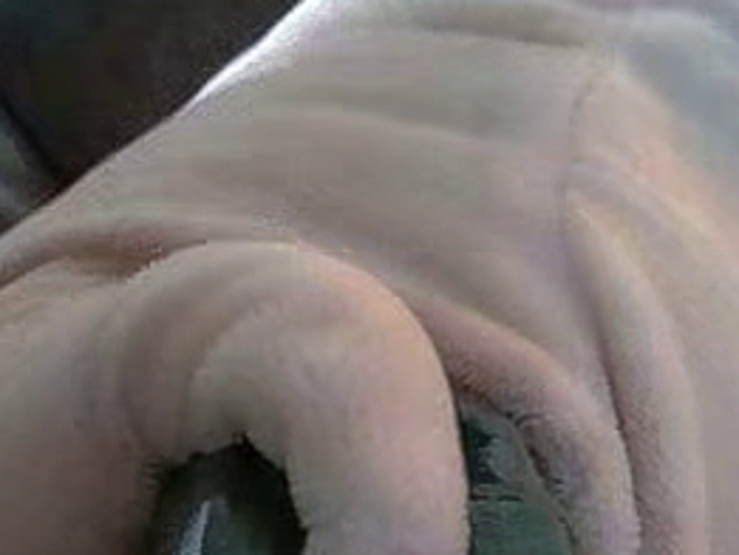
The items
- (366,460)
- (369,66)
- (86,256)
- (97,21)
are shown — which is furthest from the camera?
(97,21)

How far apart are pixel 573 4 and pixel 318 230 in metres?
0.09

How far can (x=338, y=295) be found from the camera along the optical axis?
79 millimetres

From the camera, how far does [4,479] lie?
92mm

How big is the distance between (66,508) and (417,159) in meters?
0.07

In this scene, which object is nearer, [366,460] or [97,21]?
[366,460]

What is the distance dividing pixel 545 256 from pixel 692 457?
2.5cm

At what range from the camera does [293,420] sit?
0.07m

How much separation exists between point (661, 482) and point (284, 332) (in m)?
0.05

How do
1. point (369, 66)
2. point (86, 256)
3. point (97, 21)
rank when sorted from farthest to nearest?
point (97, 21) → point (369, 66) → point (86, 256)

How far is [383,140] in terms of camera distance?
0.471 feet

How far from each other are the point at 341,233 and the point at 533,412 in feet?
0.11

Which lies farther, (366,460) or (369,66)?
(369,66)

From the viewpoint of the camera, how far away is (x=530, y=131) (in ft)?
0.49

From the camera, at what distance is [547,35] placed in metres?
0.18

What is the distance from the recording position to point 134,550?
0.09 meters

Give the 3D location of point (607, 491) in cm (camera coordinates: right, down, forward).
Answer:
(2.0, 1.9, 10.1)

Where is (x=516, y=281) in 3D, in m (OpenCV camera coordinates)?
(0.014, 0.001, 0.115)

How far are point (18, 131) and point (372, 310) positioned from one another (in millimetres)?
464

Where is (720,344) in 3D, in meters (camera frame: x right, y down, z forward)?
(0.039, 0.008, 0.133)

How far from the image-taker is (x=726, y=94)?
0.19 meters

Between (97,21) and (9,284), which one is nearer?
(9,284)

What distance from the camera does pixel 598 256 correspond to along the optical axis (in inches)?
4.85
